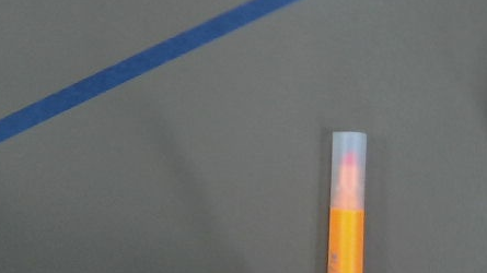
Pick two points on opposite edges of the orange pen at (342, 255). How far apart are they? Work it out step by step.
Real size ~ 1.5 cm
Opposite edges: (328, 255), (362, 256)
Size in the image = sqrt((362 - 328)**2 + (256 - 255)**2) = 34 px
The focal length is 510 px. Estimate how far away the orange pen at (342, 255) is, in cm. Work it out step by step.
Depth = focal length * real size / size in the image = 510 * 1.5 / 34 = 22.5 cm
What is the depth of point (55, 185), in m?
0.243
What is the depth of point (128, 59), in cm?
24.8
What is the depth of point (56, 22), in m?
0.249
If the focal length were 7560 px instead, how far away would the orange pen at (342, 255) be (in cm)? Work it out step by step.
Depth = focal length * real size / size in the image = 7560 * 1.5 / 34 = 333.5 cm
